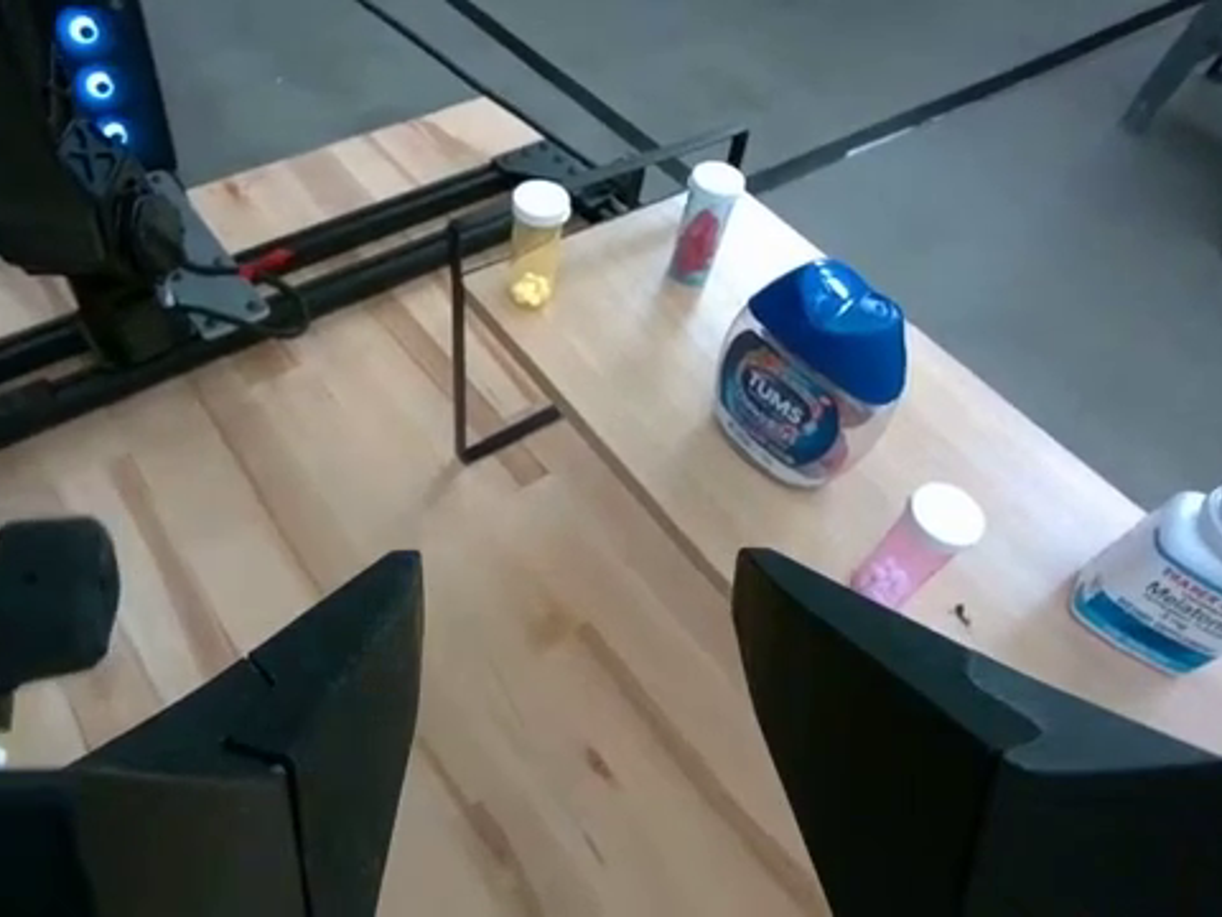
Question: In a left-to-right scan of the image, is the blue bottle at [813, 375] met after or before the midpoint?
Answer: after

Question: Moving from the yellow bottle at [543, 235] to the blue bottle at [813, 375], does the horizontal pixel coordinate increase?
Answer: yes

